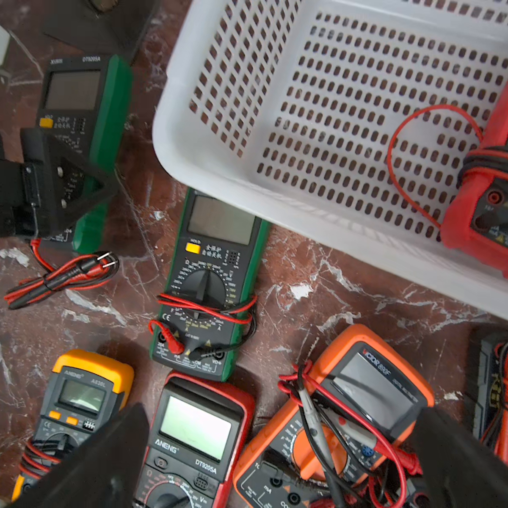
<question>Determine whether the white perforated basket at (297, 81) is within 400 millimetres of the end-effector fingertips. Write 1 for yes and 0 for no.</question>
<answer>1</answer>
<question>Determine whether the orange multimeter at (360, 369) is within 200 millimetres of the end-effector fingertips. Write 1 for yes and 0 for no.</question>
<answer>1</answer>
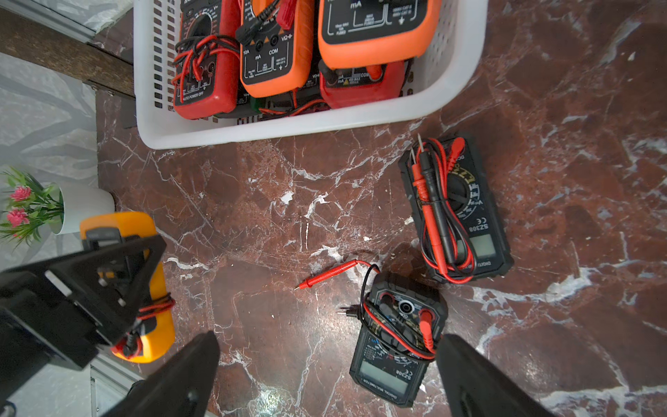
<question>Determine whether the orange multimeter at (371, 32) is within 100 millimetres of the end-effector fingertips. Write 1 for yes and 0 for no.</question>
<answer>0</answer>
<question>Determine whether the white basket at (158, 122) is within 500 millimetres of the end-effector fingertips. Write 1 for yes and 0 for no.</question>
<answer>1</answer>
